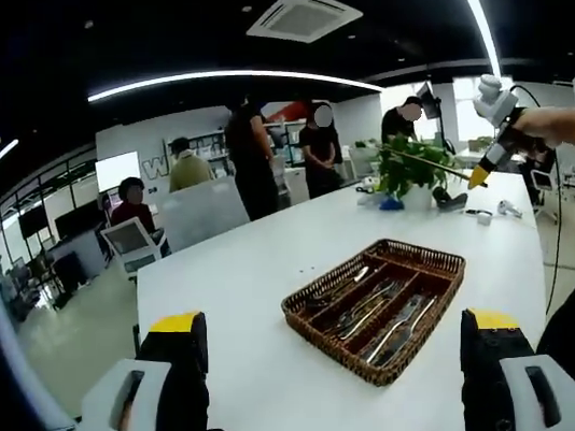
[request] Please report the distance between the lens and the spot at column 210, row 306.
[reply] 53.6cm
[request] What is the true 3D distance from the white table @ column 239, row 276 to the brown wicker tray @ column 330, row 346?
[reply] 41.0cm
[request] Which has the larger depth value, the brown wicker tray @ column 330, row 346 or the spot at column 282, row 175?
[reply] The spot at column 282, row 175
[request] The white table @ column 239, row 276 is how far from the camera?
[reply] 66.2cm
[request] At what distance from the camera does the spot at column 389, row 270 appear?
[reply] 48.0cm
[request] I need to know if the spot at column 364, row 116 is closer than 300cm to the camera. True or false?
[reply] False
